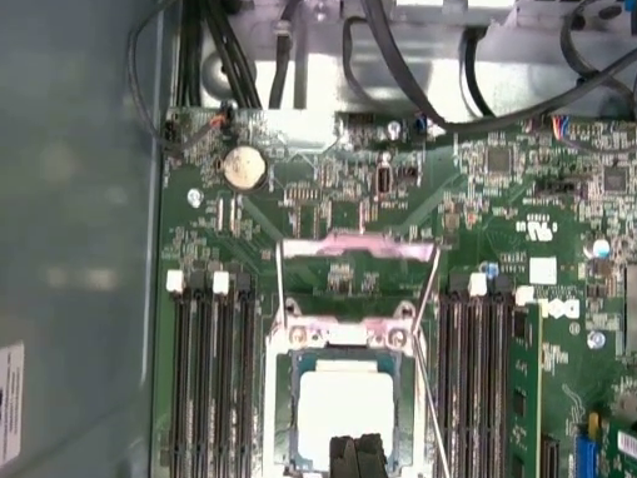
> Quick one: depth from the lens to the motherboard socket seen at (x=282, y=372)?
about 23.3 centimetres
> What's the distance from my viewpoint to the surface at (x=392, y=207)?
about 24.1 centimetres
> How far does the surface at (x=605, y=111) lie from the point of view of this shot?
about 25.8 centimetres
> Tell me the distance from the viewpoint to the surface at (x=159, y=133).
about 23.8 centimetres
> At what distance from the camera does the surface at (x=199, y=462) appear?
about 22.9 centimetres
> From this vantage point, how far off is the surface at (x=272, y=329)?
about 23.3 centimetres
